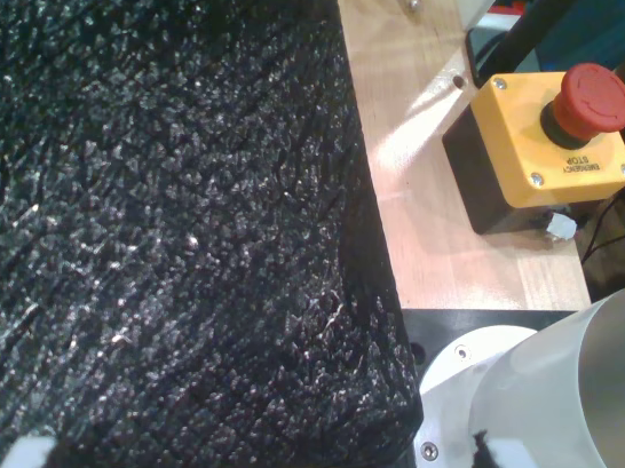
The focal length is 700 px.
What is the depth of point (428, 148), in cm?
41.0
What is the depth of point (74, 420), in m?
0.212
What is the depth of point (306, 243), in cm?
26.0
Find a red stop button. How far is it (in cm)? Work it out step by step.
Location: (594, 104)
Edge pixels: (579, 64), (600, 132)
Span in pixels = √((600 − 579)² + (132 − 64)²) = 71 px
Real span ≈ 3.6 cm
Depth = focal length × real span ÷ span in pixels = 700 × 3.6 ÷ 71 = 35.5 cm
